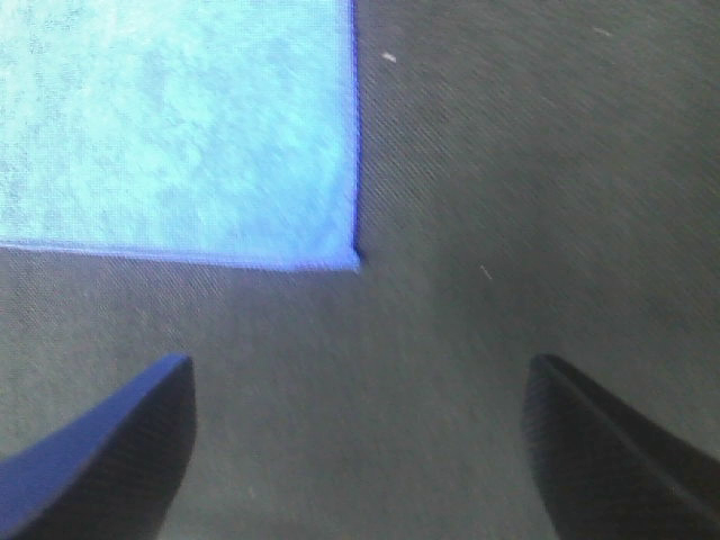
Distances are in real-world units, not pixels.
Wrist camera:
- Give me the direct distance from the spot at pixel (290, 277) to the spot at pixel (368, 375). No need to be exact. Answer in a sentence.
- The real-world distance between the spot at pixel (290, 277) and the spot at pixel (368, 375) is approximately 2 in.
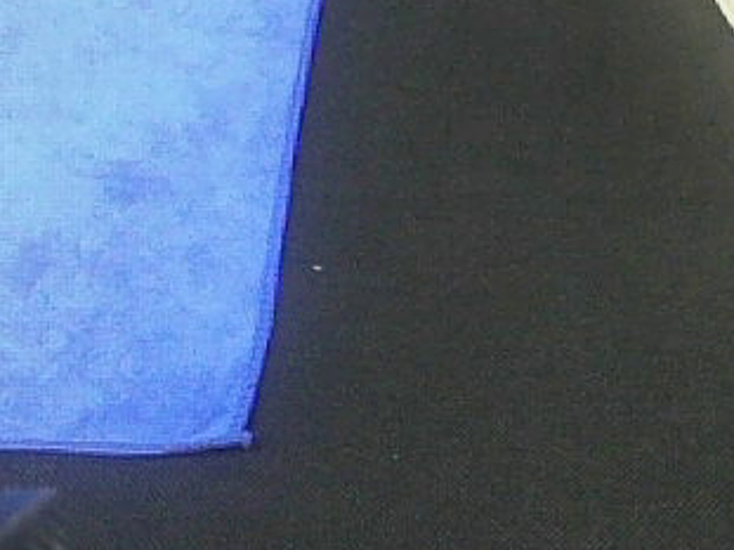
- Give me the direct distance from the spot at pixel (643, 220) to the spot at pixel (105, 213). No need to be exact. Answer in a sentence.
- The real-world distance between the spot at pixel (643, 220) and the spot at pixel (105, 213) is approximately 8 in.
